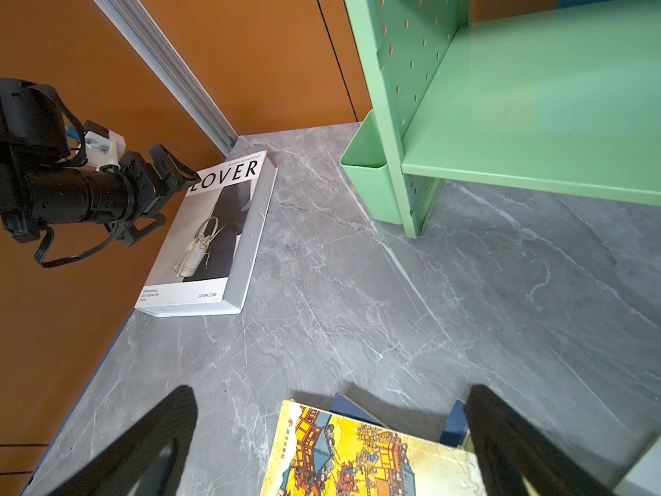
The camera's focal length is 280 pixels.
Which way do you shift the gripper sideways to narrow the gap between it and the thick white book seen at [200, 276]?
=> Left.
With respect to the cover seen at [335, 455], does the thick white book appear down or up in the frame?
=> Up.
relative to the cover seen at [335, 455], is the thick white book left or right in the picture?
=> Left.
Is 50 centimeters of forward travel enough to carry the fingertips beyond the point where they line up with the thick white book? Return a boolean.
=> True
